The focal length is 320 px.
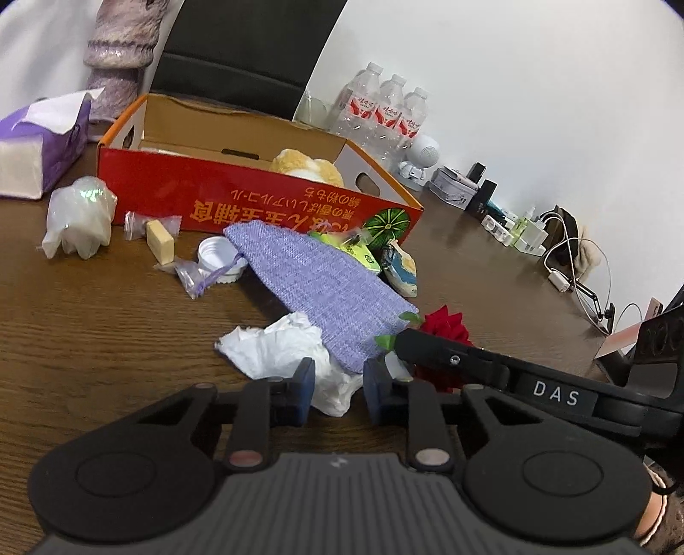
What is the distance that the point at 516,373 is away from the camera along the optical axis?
0.125m

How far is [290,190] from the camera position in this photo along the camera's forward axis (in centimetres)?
26.6

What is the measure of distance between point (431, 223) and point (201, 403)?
1.843ft

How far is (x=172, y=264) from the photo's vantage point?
0.700 ft

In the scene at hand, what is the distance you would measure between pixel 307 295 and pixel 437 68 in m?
0.691

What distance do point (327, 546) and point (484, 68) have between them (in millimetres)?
908

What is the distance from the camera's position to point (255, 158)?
1.478ft

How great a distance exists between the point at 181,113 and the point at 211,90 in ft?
0.335

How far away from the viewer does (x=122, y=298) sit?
0.177 meters

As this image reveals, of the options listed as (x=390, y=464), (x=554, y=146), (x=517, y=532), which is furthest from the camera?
(x=554, y=146)

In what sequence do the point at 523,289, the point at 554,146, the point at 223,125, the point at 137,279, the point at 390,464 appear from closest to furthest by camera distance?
the point at 390,464, the point at 137,279, the point at 223,125, the point at 523,289, the point at 554,146

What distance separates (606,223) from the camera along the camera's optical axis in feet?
3.330

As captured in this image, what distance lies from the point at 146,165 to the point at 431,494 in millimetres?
258

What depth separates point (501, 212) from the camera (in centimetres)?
87.5

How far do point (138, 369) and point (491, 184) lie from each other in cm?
86.8

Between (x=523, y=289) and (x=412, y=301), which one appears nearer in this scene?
(x=412, y=301)

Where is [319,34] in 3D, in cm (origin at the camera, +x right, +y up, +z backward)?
(-3.3, 41.4, -40.0)

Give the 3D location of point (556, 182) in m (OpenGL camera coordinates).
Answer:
(0.817, 0.399, -0.958)

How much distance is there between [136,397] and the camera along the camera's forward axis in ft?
0.451

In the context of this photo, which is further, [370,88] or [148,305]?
[370,88]

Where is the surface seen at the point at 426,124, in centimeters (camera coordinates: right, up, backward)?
(21.5, 40.5, -70.1)

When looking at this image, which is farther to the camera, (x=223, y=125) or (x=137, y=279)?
(x=223, y=125)

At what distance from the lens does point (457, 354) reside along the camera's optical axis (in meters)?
0.147
